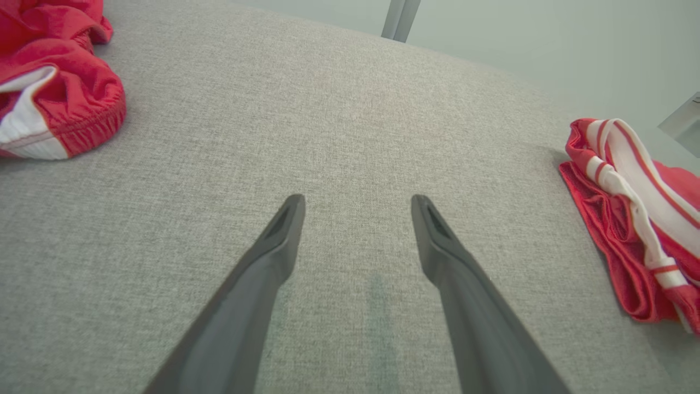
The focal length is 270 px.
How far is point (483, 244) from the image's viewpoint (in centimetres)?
16.4

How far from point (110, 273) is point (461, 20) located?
0.798 metres

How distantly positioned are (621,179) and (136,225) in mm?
309

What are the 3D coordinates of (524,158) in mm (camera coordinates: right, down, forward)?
(152, -25, 229)

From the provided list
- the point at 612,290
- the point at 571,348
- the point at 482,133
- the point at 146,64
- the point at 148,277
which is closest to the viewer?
the point at 148,277

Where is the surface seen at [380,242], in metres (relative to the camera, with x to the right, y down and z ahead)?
(0.017, 0.031, 0.150)

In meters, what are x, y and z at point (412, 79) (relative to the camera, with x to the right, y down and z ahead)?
(0.066, -0.114, 0.278)

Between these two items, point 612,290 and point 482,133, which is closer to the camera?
point 612,290

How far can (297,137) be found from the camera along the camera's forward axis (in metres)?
0.184

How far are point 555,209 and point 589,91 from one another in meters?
0.875

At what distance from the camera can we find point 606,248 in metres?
0.180

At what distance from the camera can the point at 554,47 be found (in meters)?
0.690

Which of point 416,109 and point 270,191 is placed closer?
point 270,191

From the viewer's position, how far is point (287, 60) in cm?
24.6

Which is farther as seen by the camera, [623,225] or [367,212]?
[623,225]

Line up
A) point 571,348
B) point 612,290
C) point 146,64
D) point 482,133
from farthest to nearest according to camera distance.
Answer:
point 482,133
point 146,64
point 612,290
point 571,348

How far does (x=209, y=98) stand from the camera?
18.8 centimetres

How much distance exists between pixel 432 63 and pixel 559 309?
0.290 meters

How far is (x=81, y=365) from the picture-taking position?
9.6 cm

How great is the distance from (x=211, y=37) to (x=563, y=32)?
83.9 centimetres

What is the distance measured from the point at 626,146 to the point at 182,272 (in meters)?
0.304

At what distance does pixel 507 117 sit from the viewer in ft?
0.884

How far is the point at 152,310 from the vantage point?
0.110 metres
